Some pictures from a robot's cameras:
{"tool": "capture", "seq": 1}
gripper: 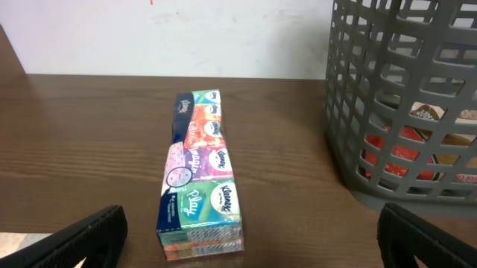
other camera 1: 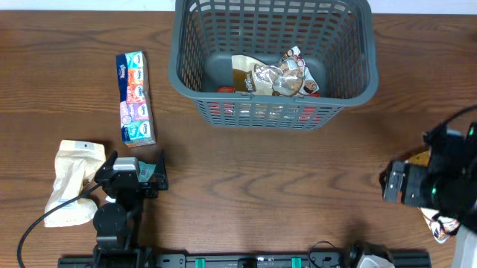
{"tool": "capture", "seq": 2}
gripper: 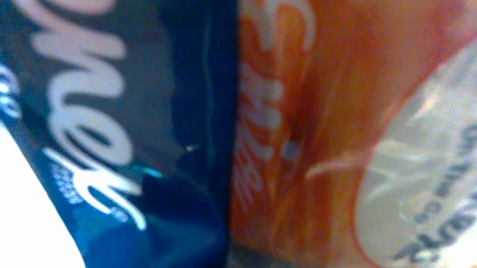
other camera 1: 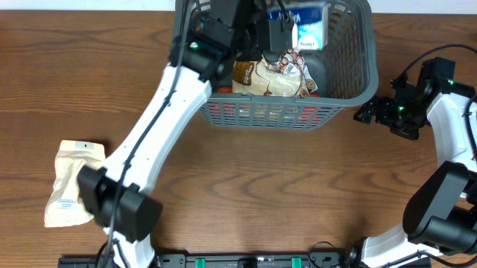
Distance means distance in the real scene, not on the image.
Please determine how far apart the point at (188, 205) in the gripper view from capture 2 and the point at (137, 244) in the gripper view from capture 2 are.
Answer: Approximately 27mm.
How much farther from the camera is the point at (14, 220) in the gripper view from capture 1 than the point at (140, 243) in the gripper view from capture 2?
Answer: 162mm.
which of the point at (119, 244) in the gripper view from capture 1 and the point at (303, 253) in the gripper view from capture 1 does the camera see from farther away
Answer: The point at (303, 253) in the gripper view from capture 1.
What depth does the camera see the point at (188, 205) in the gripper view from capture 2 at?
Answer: Approximately 105mm.
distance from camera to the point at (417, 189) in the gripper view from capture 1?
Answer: Approximately 247mm.
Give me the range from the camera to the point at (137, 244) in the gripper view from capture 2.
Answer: Approximately 103mm.
